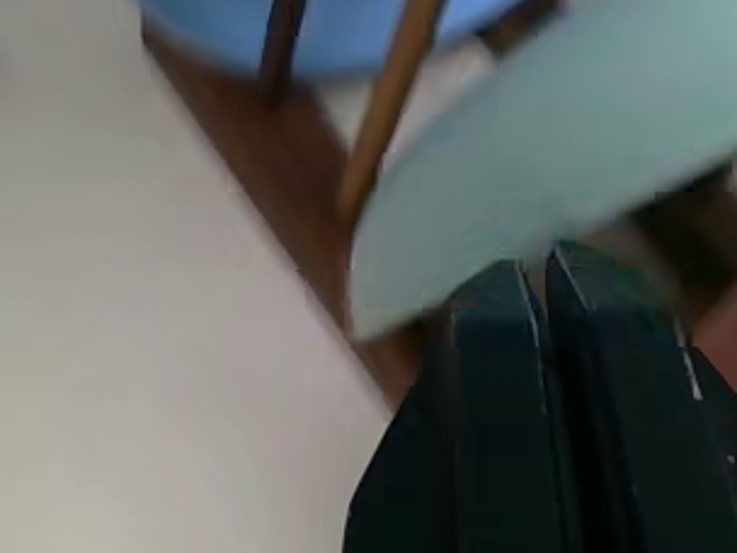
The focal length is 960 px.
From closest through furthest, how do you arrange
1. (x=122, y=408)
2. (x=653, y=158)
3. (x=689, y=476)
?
(x=689, y=476), (x=653, y=158), (x=122, y=408)

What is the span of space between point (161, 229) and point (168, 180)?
0.015m

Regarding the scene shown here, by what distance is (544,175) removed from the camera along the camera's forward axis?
9.8 centimetres

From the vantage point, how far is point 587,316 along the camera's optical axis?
76mm

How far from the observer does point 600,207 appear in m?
0.093

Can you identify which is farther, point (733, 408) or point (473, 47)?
point (473, 47)

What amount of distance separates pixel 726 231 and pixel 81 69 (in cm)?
18.2

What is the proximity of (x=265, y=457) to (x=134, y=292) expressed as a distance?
0.167 ft

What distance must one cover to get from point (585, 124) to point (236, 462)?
14.6cm

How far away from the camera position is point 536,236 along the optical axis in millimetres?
99

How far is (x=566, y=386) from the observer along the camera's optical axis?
7.6 centimetres

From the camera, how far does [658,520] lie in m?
0.060

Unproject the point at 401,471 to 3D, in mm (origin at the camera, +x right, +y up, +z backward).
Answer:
(2, -14, -68)

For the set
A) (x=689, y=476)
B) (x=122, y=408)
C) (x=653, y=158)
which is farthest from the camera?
(x=122, y=408)

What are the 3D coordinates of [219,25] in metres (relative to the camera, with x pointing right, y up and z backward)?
(-0.034, 0.058, -0.222)

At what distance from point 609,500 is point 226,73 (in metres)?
0.211

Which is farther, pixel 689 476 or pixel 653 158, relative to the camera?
pixel 653 158

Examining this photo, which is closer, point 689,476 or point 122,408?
point 689,476

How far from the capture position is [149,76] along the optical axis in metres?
0.269

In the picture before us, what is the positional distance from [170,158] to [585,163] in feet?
0.591

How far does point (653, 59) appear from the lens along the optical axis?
8.9 centimetres

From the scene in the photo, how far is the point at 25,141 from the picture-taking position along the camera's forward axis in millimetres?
247

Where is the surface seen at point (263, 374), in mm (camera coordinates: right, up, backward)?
(-24, -23, -232)
